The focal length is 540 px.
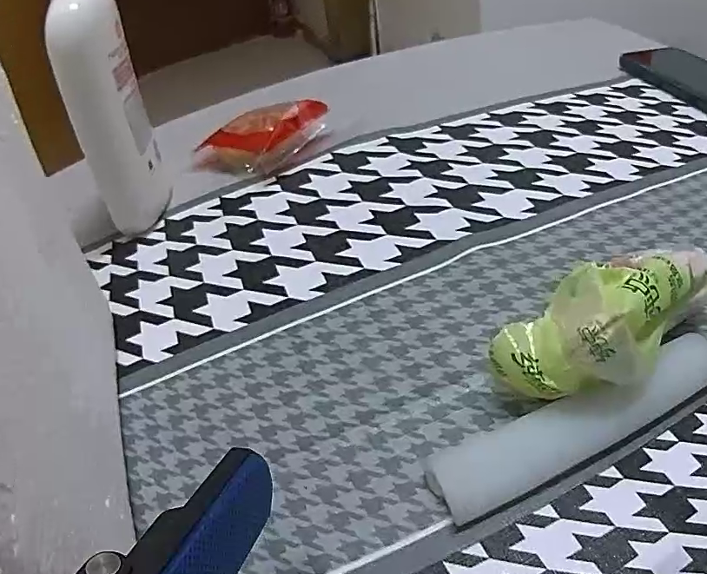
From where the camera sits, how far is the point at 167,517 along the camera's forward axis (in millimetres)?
89

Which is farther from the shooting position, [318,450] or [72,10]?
[72,10]

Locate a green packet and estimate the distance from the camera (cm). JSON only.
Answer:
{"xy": [594, 329], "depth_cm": 13.8}

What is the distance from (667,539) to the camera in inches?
4.84

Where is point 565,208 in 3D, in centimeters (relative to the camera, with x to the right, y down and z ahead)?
(10.2, -3.9, 24.5)

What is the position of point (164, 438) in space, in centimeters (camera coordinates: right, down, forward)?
(-7.5, 5.6, 19.1)

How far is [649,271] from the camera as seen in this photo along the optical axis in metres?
0.143

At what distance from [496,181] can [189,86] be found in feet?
10.052

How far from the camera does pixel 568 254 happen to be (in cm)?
22.0

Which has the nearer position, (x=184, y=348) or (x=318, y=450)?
(x=318, y=450)

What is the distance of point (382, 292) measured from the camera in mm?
226

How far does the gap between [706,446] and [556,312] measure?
7.0 centimetres

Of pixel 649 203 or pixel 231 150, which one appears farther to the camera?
pixel 231 150

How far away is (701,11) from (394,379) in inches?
71.57

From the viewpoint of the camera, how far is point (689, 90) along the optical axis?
31.0 centimetres

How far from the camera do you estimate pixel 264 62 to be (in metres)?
2.959

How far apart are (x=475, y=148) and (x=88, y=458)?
0.837 feet

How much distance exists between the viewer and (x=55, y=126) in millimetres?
1621
